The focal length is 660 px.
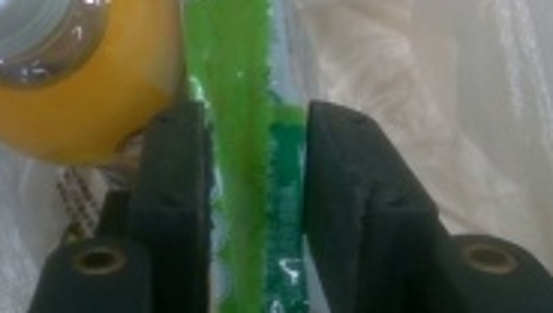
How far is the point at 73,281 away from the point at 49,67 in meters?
0.081

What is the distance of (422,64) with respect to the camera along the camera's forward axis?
26.8cm

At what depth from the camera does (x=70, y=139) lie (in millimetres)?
150

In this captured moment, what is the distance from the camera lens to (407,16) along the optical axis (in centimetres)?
27.2

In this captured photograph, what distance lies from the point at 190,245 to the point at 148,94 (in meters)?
0.082

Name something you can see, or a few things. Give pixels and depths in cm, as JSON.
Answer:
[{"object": "bottle", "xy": [64, 49], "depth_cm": 13.3}]

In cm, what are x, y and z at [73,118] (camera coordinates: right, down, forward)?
(-4.7, -0.9, 14.5)

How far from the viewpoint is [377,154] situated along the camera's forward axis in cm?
8.7

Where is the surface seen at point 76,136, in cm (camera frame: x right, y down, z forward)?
(-4.7, -0.5, 14.9)

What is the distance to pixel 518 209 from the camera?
0.839 feet

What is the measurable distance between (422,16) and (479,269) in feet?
0.704

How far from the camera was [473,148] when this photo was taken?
260 mm

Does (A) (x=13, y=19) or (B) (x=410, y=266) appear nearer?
(B) (x=410, y=266)

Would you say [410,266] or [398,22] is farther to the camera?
[398,22]

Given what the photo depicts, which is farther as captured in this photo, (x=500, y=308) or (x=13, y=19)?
(x=13, y=19)

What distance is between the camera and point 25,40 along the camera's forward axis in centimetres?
12.4

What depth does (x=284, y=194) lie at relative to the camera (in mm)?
97
